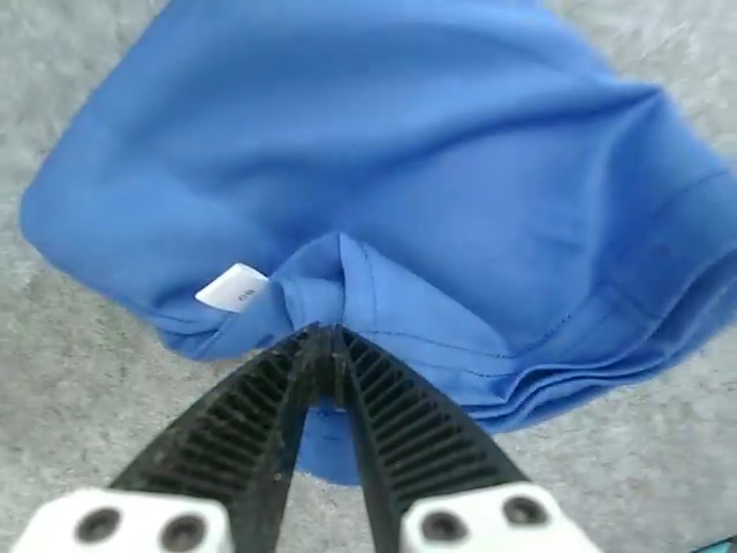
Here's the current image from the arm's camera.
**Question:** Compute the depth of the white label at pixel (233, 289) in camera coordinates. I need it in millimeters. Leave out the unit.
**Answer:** 165

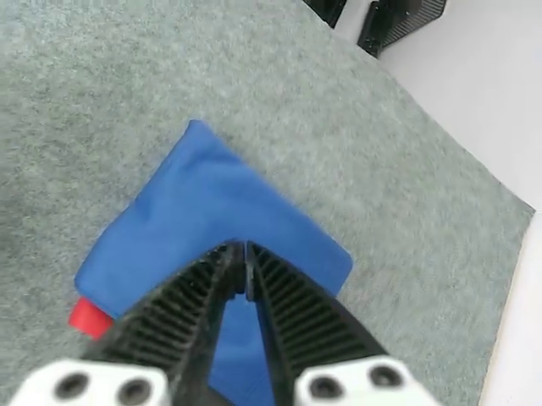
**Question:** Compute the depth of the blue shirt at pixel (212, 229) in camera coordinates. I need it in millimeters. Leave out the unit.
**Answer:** 271

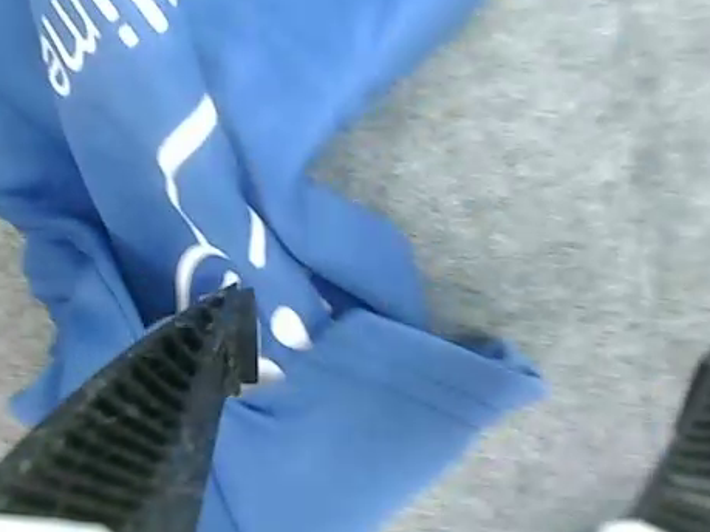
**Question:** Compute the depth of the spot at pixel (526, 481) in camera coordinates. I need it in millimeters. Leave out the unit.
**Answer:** 257

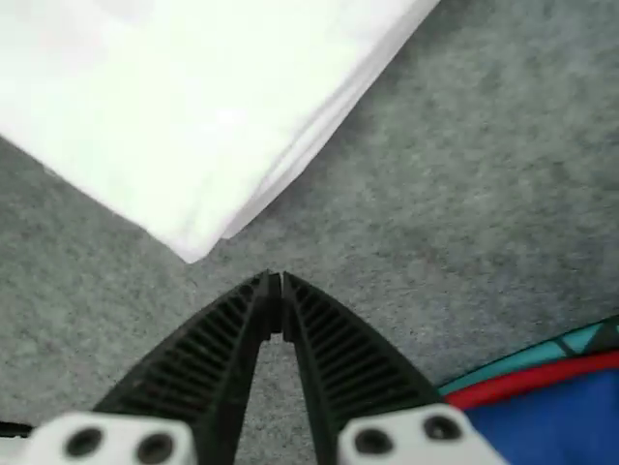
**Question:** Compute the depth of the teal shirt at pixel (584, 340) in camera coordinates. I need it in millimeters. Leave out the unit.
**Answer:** 181

